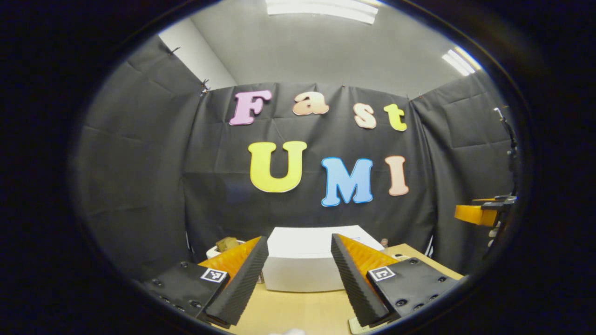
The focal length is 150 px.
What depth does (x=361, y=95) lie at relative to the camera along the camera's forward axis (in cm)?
107.4

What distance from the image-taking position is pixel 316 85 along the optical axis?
109.4cm

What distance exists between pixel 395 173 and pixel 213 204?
4.075 feet

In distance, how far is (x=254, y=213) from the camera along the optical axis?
796mm

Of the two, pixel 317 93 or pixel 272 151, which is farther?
pixel 317 93

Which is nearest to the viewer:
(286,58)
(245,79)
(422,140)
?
(422,140)

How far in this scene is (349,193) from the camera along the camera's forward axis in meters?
0.87

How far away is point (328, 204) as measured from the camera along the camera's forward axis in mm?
845

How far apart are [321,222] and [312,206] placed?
0.12 m

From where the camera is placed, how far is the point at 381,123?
1012 millimetres

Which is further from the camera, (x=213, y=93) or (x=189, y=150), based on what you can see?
(x=213, y=93)

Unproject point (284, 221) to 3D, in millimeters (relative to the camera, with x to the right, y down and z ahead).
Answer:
(-75, 336, 804)

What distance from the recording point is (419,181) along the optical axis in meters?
0.88

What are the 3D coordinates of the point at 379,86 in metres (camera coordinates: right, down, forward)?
(1.274, -1.472, 1.711)

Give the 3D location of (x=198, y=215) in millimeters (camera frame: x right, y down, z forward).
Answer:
(-634, 326, 752)

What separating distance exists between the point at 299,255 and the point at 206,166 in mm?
782

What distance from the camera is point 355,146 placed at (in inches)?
37.34

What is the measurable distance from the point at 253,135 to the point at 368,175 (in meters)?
0.81

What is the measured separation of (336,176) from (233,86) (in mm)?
1212

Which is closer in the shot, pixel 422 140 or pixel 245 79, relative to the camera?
pixel 422 140

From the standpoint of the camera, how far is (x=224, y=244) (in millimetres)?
528

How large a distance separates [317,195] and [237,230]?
54.1cm

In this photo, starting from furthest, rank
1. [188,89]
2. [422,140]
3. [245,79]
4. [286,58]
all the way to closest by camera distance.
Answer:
[245,79] → [286,58] → [422,140] → [188,89]
